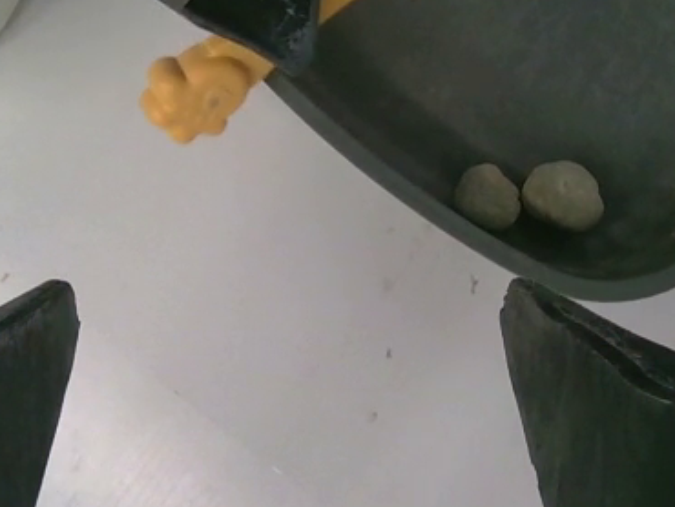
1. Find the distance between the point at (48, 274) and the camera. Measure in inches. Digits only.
14.0
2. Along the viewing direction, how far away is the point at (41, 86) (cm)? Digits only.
36.0
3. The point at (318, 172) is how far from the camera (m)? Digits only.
0.353
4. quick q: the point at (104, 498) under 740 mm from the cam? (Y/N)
Y
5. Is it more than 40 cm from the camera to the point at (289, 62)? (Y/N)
N
